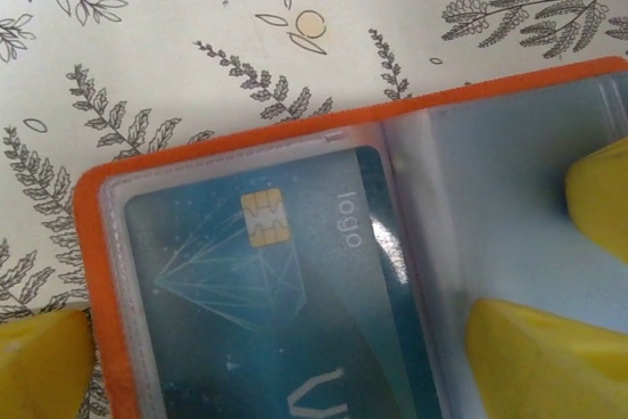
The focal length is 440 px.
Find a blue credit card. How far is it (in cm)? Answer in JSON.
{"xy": [278, 293], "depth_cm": 9.0}
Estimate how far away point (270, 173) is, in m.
0.092
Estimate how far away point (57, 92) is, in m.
0.099
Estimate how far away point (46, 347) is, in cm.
7.8
